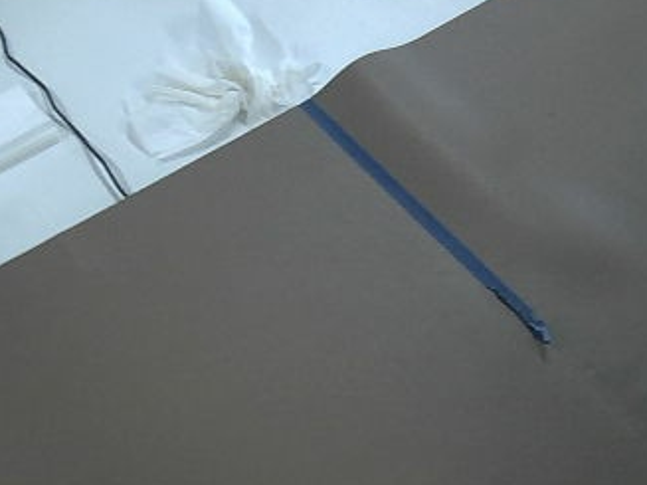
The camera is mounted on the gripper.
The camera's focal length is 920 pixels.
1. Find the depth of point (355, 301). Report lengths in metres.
0.548m
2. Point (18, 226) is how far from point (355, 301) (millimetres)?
318mm
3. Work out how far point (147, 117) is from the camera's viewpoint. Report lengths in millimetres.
788mm
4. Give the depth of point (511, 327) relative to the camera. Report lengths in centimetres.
53.3cm
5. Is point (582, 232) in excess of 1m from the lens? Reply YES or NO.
NO
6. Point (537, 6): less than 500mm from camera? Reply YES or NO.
NO
